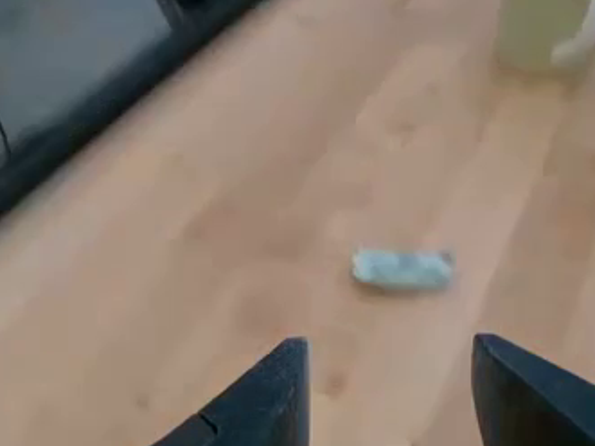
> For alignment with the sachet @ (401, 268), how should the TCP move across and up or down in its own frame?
3.0 cm right, 7.1 cm down
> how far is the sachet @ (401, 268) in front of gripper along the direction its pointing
22.5 cm
